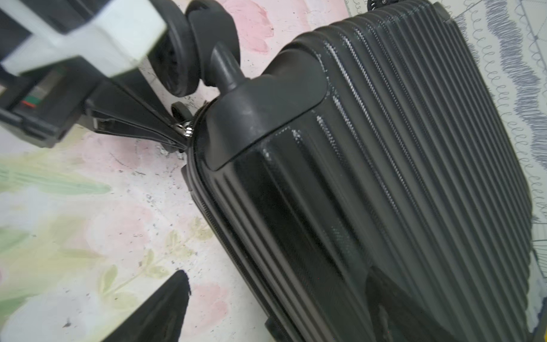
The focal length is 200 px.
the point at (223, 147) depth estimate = 10.3 centimeters
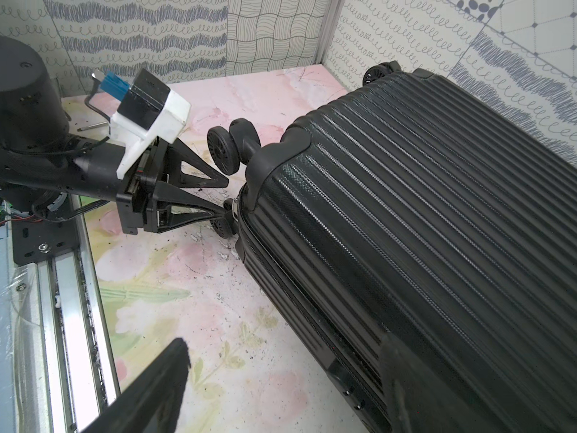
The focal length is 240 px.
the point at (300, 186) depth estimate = 20.6 centimeters
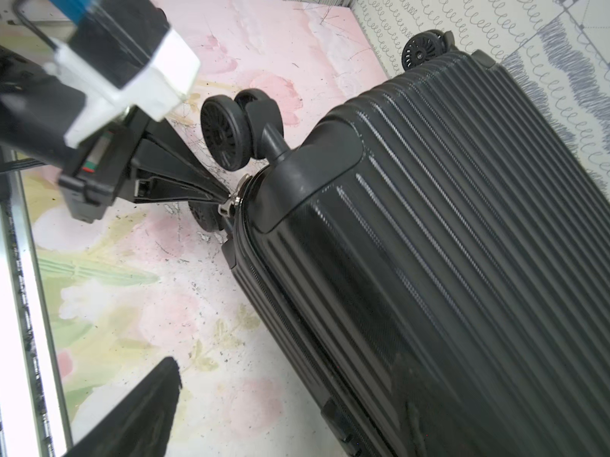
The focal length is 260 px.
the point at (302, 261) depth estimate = 16.6 centimeters
